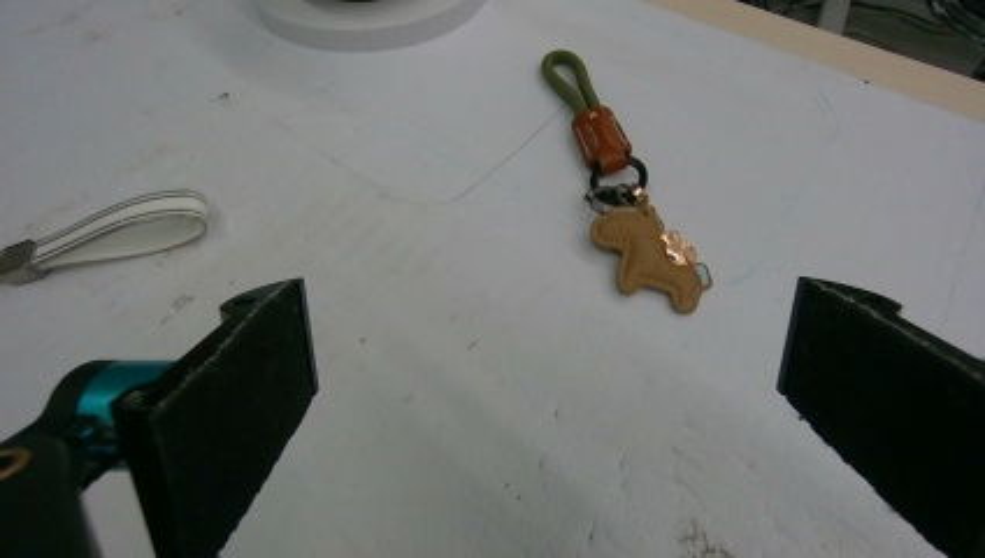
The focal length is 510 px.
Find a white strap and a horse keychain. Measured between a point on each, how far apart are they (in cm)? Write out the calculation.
White strap: pixel (154, 222), depth: about 23.3 cm
Horse keychain: pixel (660, 266), depth: about 21.6 cm
Offset in the image plane: about 23.0 cm
Depth offset = 23.3 - 21.6 = 1.7 cm
Distance = sqrt(offset in the image plane^2 + depth offset^2) = sqrt(23.0^2 + 1.7^2) = 23.1 cm
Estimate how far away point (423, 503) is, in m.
0.171
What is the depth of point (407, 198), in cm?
24.9
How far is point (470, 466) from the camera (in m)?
0.178
